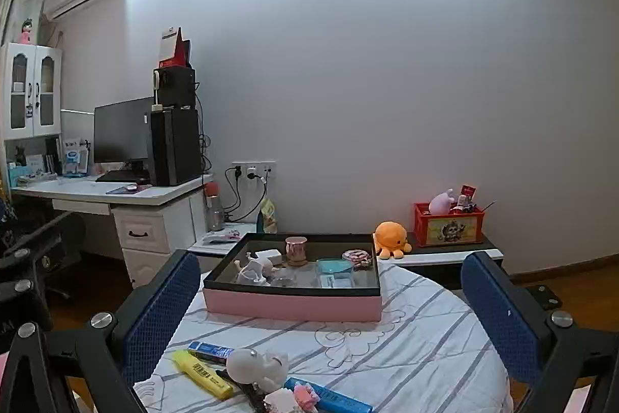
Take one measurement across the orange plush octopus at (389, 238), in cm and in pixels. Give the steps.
Real size ~ 16.8 cm
Edge pixels: (384, 222), (396, 258)
Apparent size = sqrt((396 - 384)**2 + (258 - 222)**2) = 38 px
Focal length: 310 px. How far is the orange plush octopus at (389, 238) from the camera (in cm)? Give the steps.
Depth = focal length * real size / apparent size = 310 * 16.8 / 38 = 137.1 cm
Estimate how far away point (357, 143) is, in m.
1.584
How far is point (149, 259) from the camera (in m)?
1.201
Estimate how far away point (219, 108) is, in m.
1.631
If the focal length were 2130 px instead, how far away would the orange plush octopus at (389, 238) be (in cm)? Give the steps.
Depth = focal length * real size / apparent size = 2130 * 16.8 / 38 = 941.7 cm
